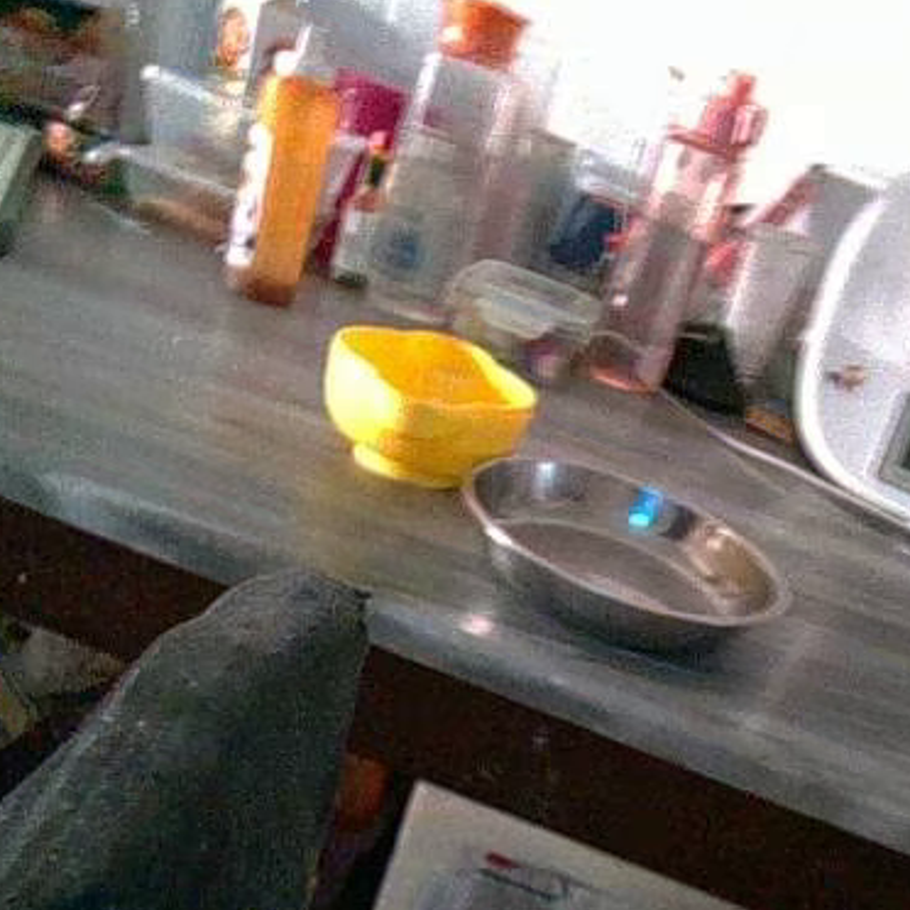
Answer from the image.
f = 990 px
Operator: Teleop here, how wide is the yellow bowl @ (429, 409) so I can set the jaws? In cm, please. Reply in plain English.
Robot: The physical width of the yellow bowl @ (429, 409) comes out to 9.9 centimetres.
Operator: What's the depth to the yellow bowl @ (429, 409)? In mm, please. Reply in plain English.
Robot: The yellow bowl @ (429, 409) appears at a camera distance of 447 millimetres.
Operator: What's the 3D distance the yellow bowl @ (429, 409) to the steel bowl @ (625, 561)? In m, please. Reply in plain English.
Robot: The distance separating the yellow bowl @ (429, 409) and the steel bowl @ (625, 561) is roughly 0.117 metres.
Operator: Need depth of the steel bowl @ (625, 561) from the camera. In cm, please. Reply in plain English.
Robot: The range from the camera to the steel bowl @ (625, 561) is 48.0 centimetres.
